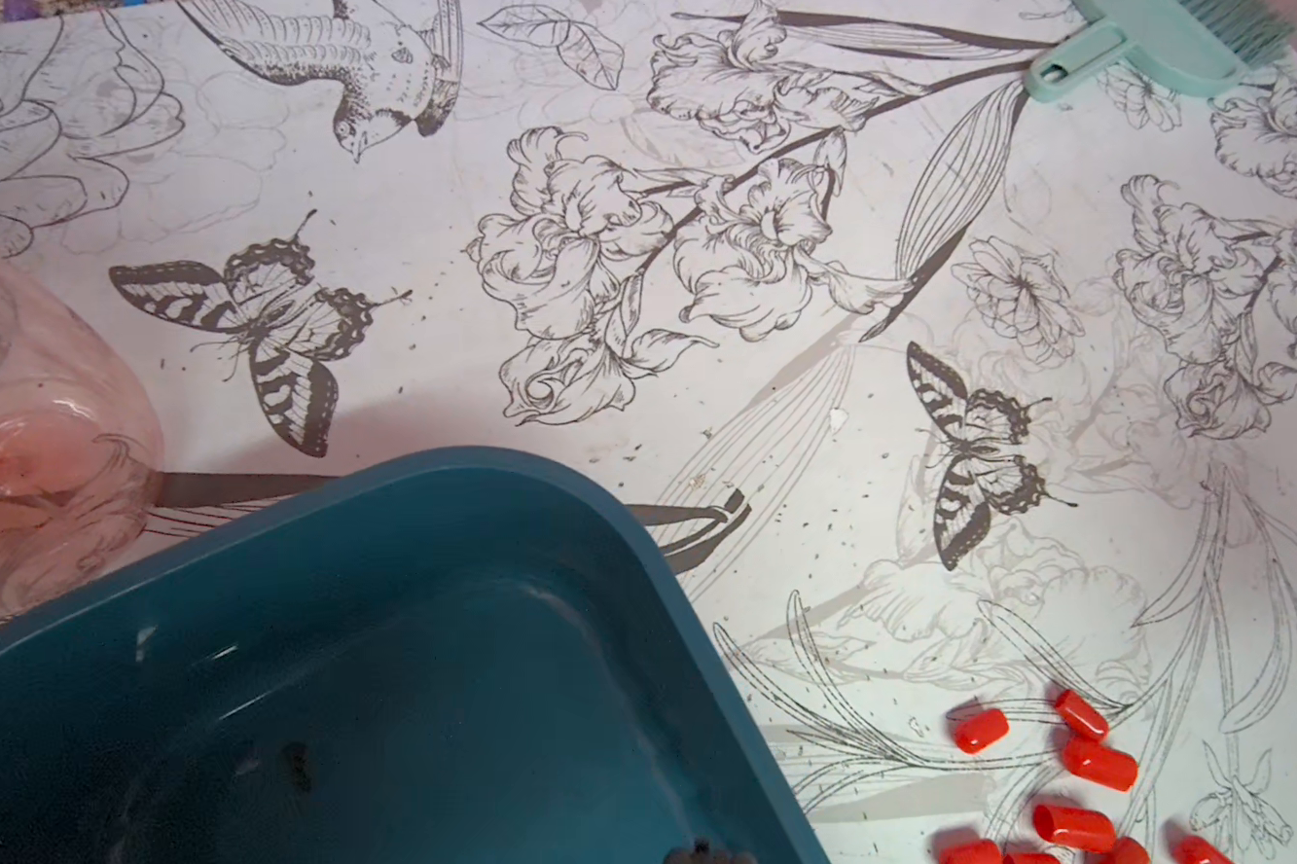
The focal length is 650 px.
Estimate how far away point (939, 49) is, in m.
0.345
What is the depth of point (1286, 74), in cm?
39.7
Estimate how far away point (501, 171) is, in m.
0.268
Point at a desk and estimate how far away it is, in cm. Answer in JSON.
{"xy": [820, 251], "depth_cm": 28.4}
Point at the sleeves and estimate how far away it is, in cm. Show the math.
Pixel: (1073, 825)
Opposite edges: (1034, 819), (1116, 837)
Span in the image = √((1116 − 1034)² + (837 − 819)²) = 84 px
True span ≈ 2.6 cm
Distance from the camera = focal length × true span ÷ span in the image = 650 × 2.6 ÷ 84 = 20.1 cm
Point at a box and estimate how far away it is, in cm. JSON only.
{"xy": [453, 783], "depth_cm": 18.9}
